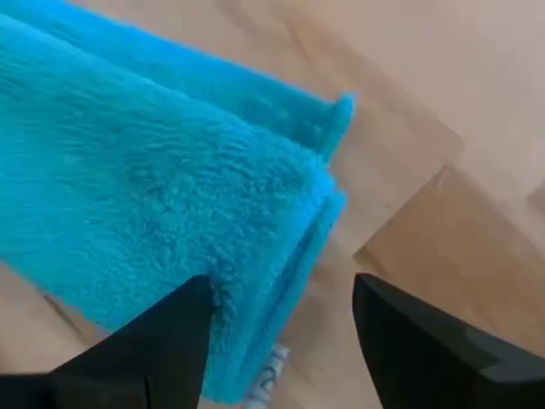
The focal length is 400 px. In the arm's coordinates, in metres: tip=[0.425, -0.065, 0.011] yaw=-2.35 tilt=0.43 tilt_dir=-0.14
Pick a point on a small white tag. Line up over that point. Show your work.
Small white tag: at (266, 375)
Where the gripper would land: (287, 290)
Error right in the picture ≈ -0.007 m
Error up in the picture ≈ -0.026 m
Picture right, in the arm's axes = (cos(yaw), sin(yaw)) = (cos(-2.35), sin(-2.35)) = (-0.703, -0.711)
Picture up, in the arm's axes = (-sin(yaw), cos(yaw)) = (0.711, -0.703)
Move = error right · picture right + error up · picture up = -0.007 · (-0.703, -0.711) + (-0.026) · (0.711, -0.703) = (-0.014, 0.023) m
New position = tip + move = (0.425, -0.065) + (-0.014, 0.023) = (0.411, -0.042) m
Length of the move = √((-0.014)² + 0.023²) = 0.027 m
Lined up before the move (within 0.02 m)? 0.027 ≥ 0.02, so no
